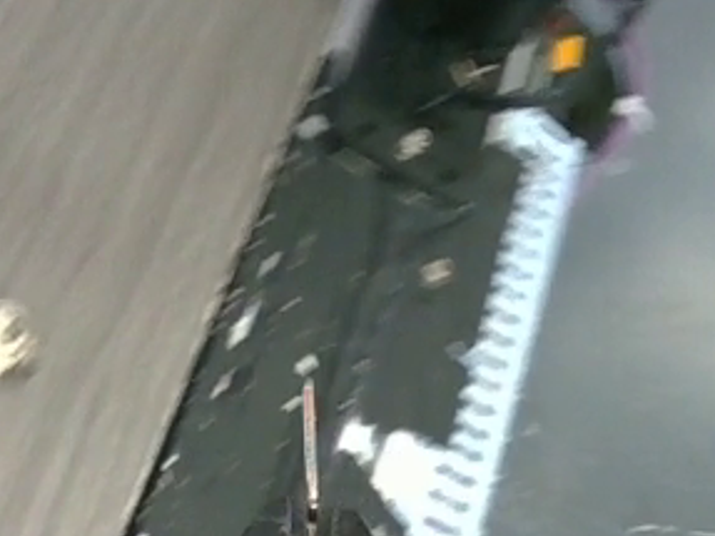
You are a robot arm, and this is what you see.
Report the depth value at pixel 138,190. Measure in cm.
Approx. 40.4 cm.
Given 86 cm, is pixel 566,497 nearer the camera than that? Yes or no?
Yes.
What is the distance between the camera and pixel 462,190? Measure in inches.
Approx. 18.4 in.
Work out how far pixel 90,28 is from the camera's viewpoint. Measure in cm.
Approx. 41.8 cm.
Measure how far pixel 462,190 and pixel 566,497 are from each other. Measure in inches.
Approx. 5.4 in.
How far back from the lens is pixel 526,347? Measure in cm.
Approx. 46.2 cm.
